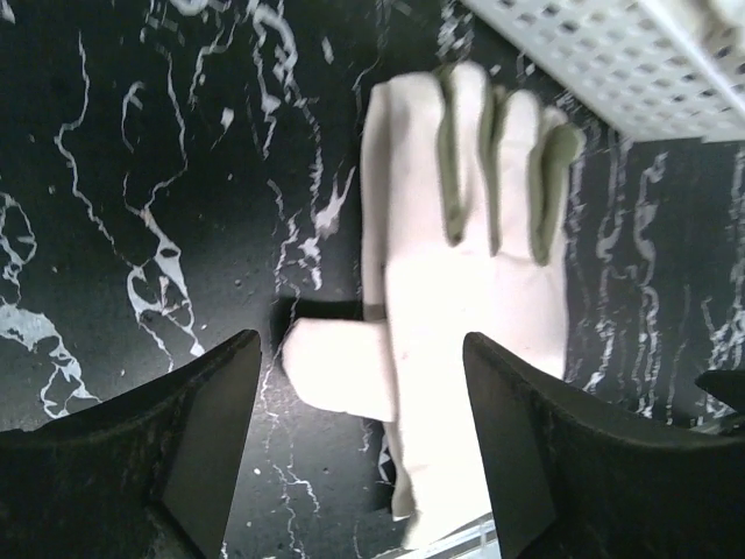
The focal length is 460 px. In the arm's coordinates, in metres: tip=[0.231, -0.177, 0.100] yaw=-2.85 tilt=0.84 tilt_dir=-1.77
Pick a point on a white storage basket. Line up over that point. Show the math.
White storage basket: pixel (660, 84)
Going straight down, the gripper lands at: (280, 296)
Gap right in the picture: about 0.189 m
Gap up in the picture: about 0.108 m
Picture right, in the arm's axes = (cos(yaw), sin(yaw)) = (cos(-2.85), sin(-2.85)) = (-0.958, -0.287)
Picture up, in the arm's axes = (-sin(yaw), cos(yaw)) = (0.287, -0.958)
Move = gap right * picture right + gap up * picture up = 0.189 * (-0.958, -0.287) + 0.108 * (0.287, -0.958) = (-0.150, -0.158) m
New position = tip + move = (0.231, -0.177) + (-0.150, -0.158) = (0.081, -0.335) m
Length of the move = sqrt((-0.150)^2 + (-0.158)^2) = 0.218 m
Already lined up (within 0.02 m)? 0.218 >= 0.02, so no
